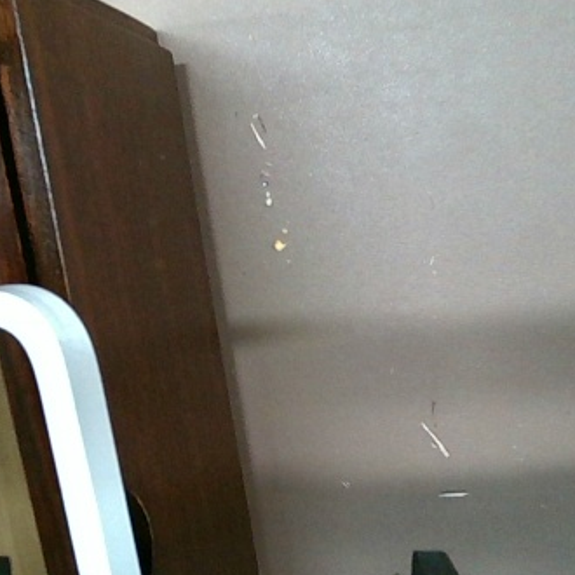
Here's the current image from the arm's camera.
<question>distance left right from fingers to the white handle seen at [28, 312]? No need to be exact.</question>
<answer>left by 0.03m</answer>
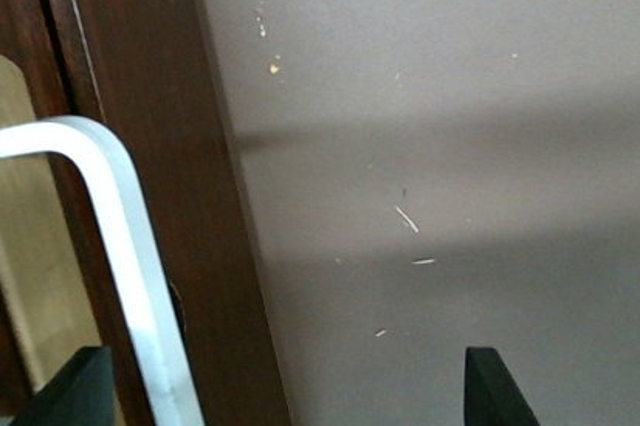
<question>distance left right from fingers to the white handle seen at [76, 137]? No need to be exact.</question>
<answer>left by 0.05m</answer>
